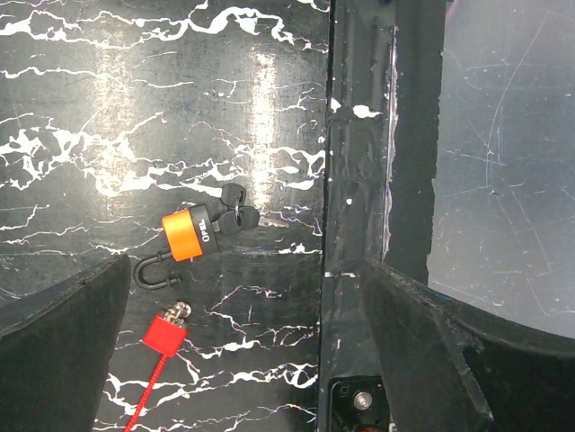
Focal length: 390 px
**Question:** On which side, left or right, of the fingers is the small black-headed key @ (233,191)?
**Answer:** left

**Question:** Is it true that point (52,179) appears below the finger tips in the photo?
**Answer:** no

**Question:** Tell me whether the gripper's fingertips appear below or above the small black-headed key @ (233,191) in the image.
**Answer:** below

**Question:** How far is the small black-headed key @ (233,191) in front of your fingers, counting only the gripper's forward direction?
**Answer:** 17.3 cm

